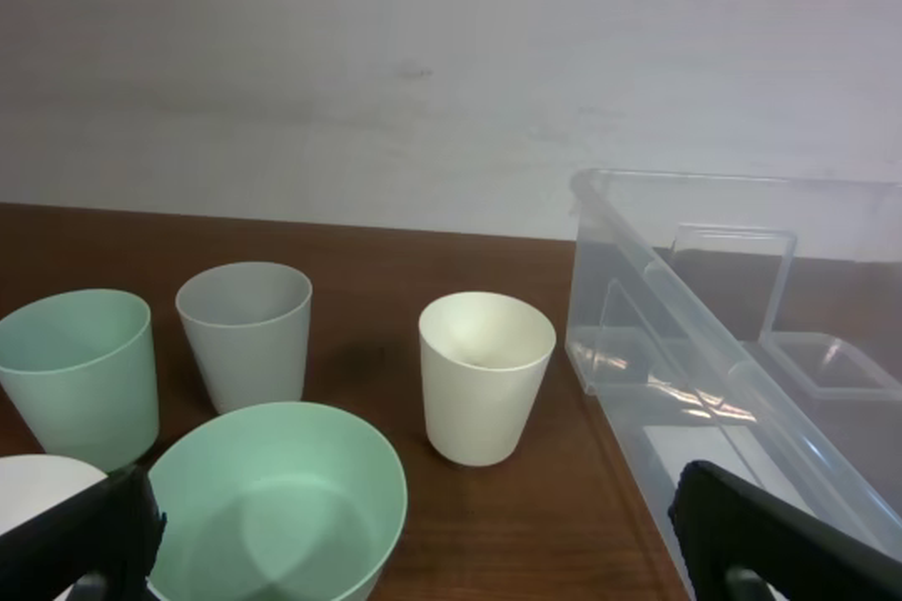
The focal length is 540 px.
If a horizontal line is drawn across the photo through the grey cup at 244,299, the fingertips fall below it.
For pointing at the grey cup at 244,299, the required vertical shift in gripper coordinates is down.
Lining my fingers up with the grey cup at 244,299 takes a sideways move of 0.12 m to the left.
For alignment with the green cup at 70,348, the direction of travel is left.
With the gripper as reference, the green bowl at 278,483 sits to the left.
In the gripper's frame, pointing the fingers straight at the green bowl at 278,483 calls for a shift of 0.08 m to the left and 0.15 m down.
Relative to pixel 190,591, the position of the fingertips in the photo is higher.
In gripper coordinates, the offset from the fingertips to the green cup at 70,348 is 0.21 m to the left, 0.09 m down and 0.20 m forward.
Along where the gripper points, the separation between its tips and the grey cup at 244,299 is 0.25 m.
